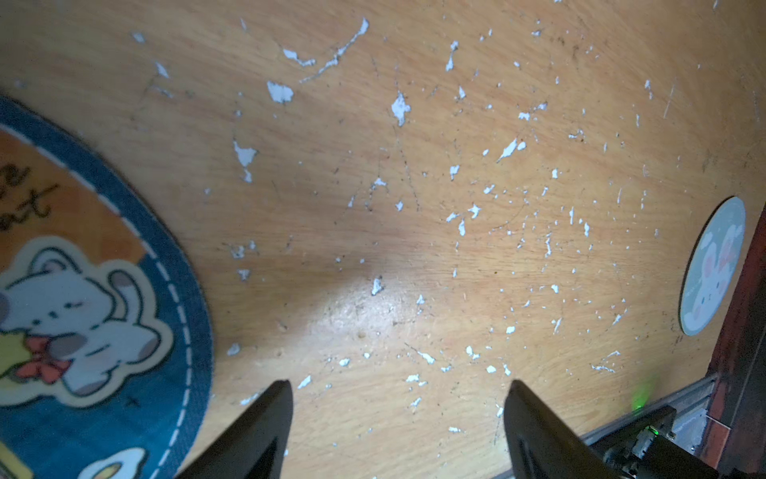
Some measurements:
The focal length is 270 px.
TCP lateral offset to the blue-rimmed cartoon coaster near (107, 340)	Left 9.2 centimeters.
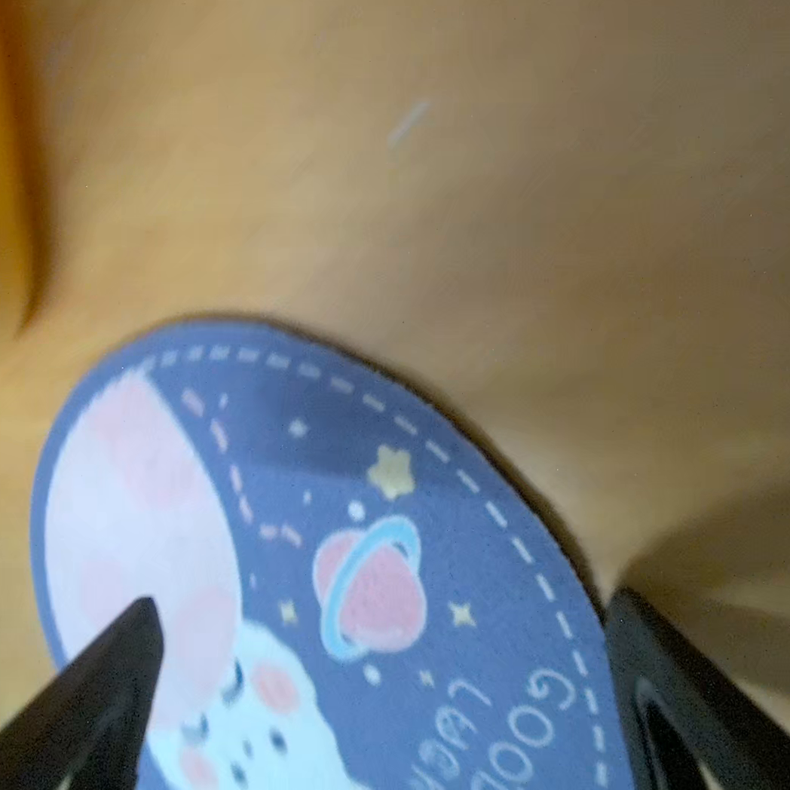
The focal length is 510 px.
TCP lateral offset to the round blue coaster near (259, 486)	Left 2.5 centimeters.
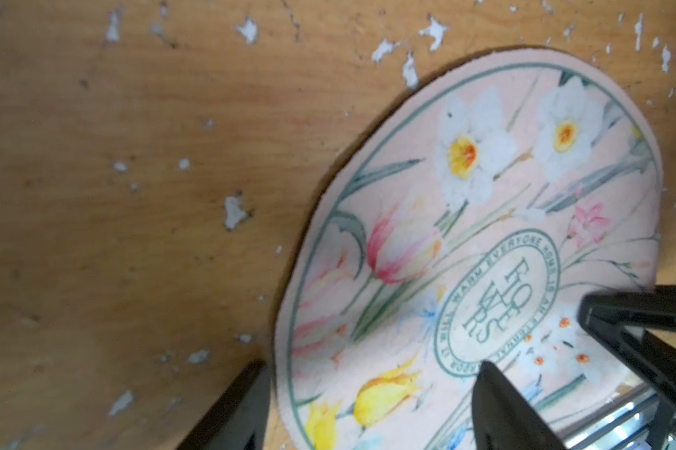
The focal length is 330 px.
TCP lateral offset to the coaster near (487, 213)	Right 4.4 centimeters.
